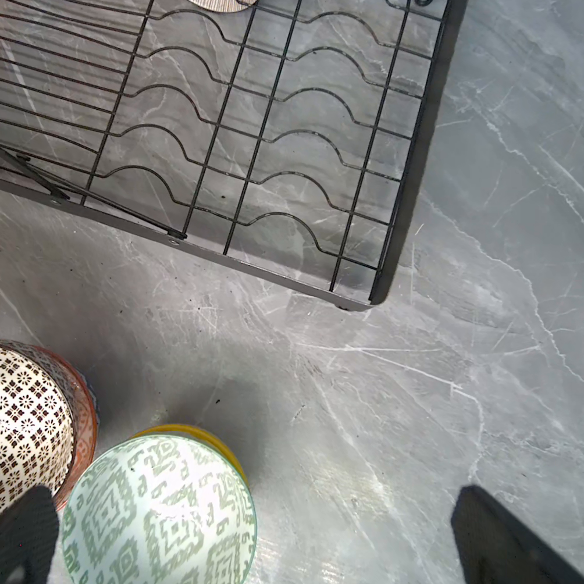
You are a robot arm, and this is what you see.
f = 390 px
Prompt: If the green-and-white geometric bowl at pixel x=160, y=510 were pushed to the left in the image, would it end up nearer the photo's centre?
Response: No

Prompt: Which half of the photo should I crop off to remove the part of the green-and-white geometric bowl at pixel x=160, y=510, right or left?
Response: Left

